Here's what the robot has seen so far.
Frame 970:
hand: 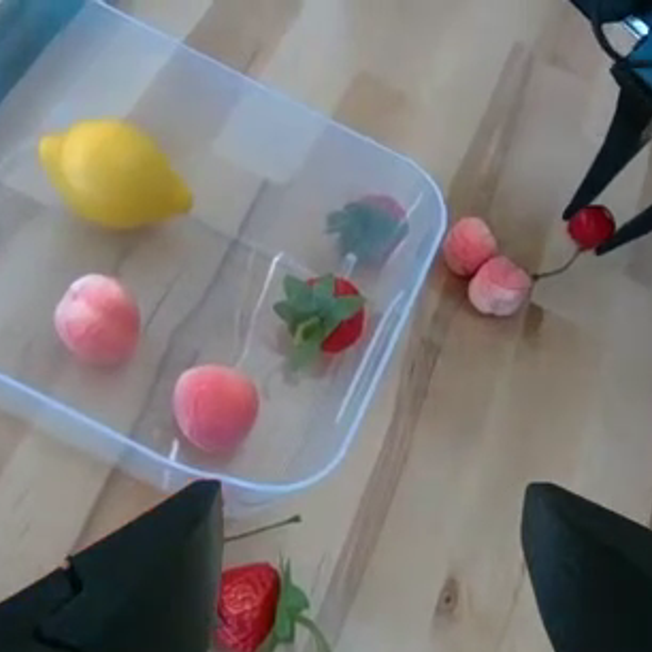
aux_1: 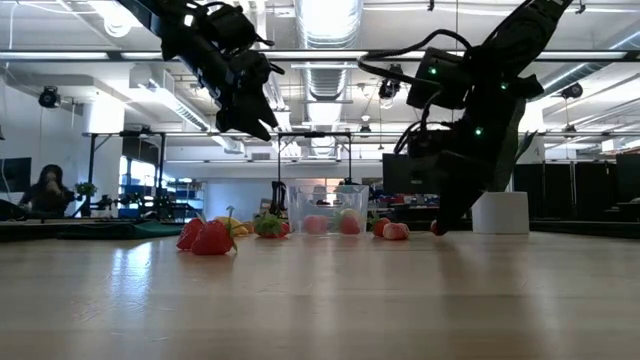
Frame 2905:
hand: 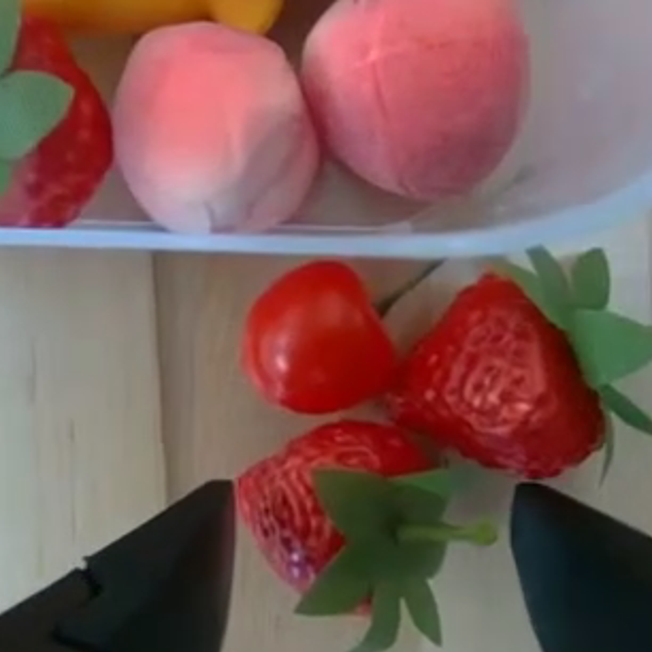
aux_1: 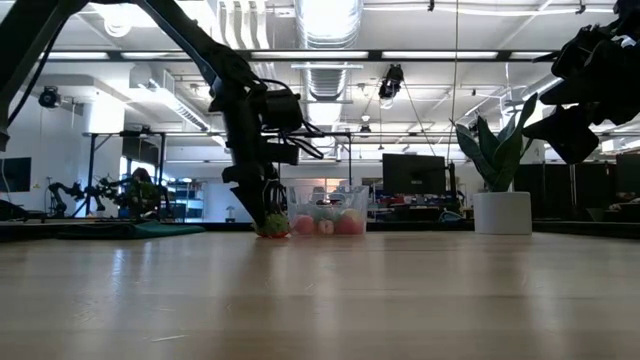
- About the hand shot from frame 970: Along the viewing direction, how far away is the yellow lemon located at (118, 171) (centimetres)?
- 27.5 cm.
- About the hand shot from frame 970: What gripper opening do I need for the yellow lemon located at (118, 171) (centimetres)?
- 4.7 cm.
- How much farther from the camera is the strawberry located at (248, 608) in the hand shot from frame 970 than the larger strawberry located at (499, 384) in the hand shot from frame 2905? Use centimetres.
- 13.3 cm.
